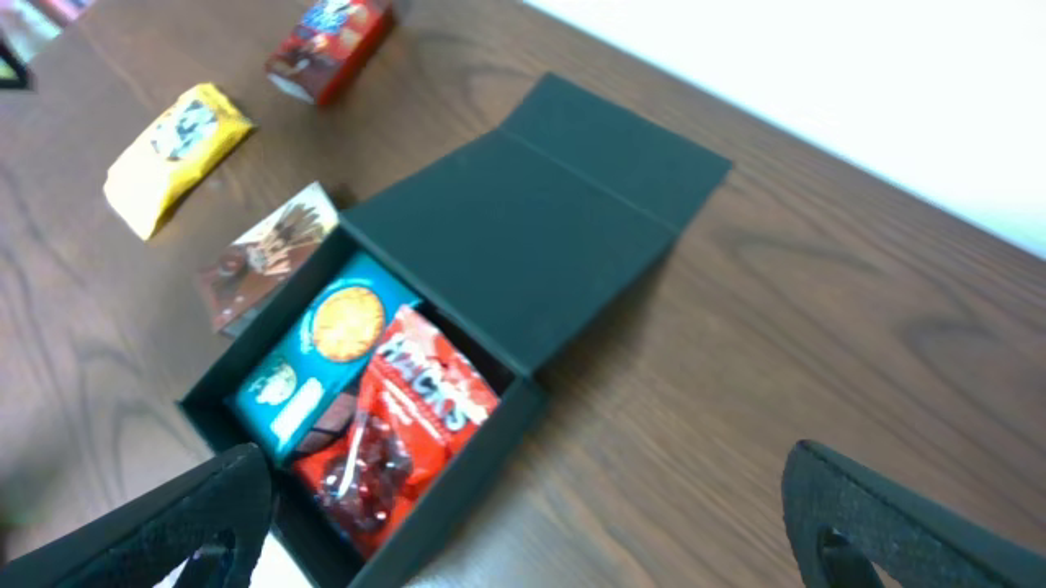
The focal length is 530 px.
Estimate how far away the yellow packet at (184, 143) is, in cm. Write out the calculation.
True size ≈ 17.2 cm
Opposite edges: (119, 212), (227, 98)
Size in the image = √((227 − 119)² + (212 − 98)²) = 157 px
Depth = focal length × true size / size in the image = 530 × 17.2 / 157 = 58.1 cm
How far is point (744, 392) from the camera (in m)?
0.371
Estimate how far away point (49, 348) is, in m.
0.545
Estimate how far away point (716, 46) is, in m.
0.446
